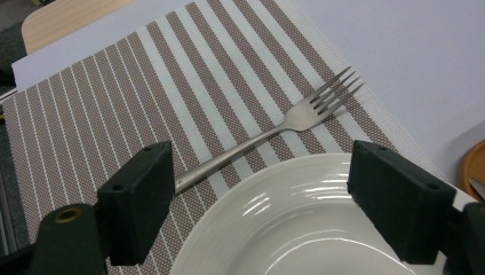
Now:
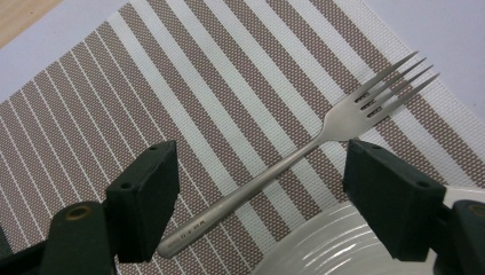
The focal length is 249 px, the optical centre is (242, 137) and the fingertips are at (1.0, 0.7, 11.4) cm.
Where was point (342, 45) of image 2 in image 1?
[302, 60]
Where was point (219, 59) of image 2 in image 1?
[215, 68]
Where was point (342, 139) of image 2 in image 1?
[298, 129]
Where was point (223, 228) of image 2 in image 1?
[196, 190]
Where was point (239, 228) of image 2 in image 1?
[209, 191]
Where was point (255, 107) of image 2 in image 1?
[237, 103]
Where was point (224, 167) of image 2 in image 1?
[205, 143]
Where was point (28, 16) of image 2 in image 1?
[75, 25]
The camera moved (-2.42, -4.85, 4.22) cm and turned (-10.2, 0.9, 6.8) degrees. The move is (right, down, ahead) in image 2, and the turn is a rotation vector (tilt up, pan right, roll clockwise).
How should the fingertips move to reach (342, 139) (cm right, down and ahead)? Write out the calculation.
Same point in image 1: (298, 129)
Lens distortion: small
Corrected for the turn = (298, 129) rotated by (10.2, -0.9, -6.8) degrees = (291, 78)
Parallax in y = 78 − 139 = -61 px
Pixels from centre = 78 − 137 = -59 px
Depth = (focal length × move down − pixels from centre × move ahead) / parallax = (249 × (-4.85) − (-59) × 4.22) / (-61) = (-1207.65 − (-248.98)) / (-61) = -958.67 / (-61) = 15.7 cm
Right of the camera = (x − centre x) × depth / focal length = (342 − 242) × 15.7 / 249 = 6.3 cm
Down from the camera = (y − centre y) × depth / focal length = (139 − 137) × 15.7 / 249 = 0.1 cm
From the fingertips = (right, down, depth) − fingertips = (6.3, 0.1, 15.7) − (1.0, 0.7, 11.4) = (5.3, -0.6, 4.3) cm
Is that point where the fingertips would close? no
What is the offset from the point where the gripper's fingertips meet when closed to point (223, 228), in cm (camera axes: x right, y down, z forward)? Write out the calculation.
Same point in image 1: (196, 190)
Lens distortion: small
Corrected for the turn = (196, 190) rotated by (10.2, -0.9, -6.8) degrees = (197, 150)
Parallax in y = 150 − 228 = -78 px
Pixels from centre = 150 − 137 = 13 px
Depth = (focal length × move down − pixels from centre × move ahead) / parallax = (249 × (-4.85) − 13 × 4.22) / (-78) = (-1207.65 − 54.86) / (-78) = -1262.51 / (-78) = 16.2 cm
Right of the camera = (x − centre x) × depth / focal length = (223 − 242) × 16.2 / 249 = -1.2 cm
Down from the camera = (y − centre y) × depth / focal length = (228 − 137) × 16.2 / 249 = 5.9 cm
From the fingertips = (right, down, depth) − fingertips = (-1.2, 5.9, 16.2) − (1.0, 0.7, 11.4) = (-2.2, 5.2, 4.8) cm
Is that point where the fingertips would close? no
